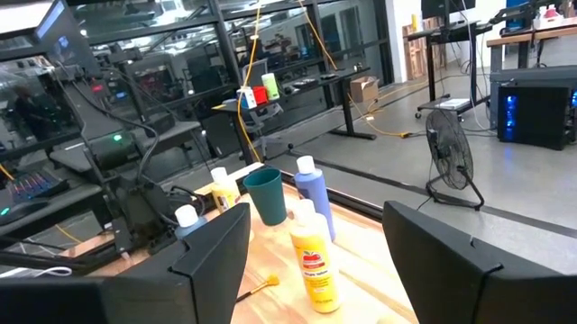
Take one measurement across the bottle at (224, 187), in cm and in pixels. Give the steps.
Physical span ≈ 4.7 cm
Edges: (212, 192), (236, 183)
Span in the image = √((236 - 212)² + (192 - 183)²) = 26 px
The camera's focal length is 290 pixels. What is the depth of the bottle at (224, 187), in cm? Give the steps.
Distance = focal length × physical span / span in the image = 290 × 4.7 / 26 = 52.4 cm
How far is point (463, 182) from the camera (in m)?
1.845
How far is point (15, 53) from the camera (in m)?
2.752
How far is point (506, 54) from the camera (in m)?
2.816
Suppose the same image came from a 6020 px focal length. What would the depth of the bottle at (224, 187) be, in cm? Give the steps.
Distance = focal length × physical span / span in the image = 6020 × 4.7 / 26 = 1088.2 cm
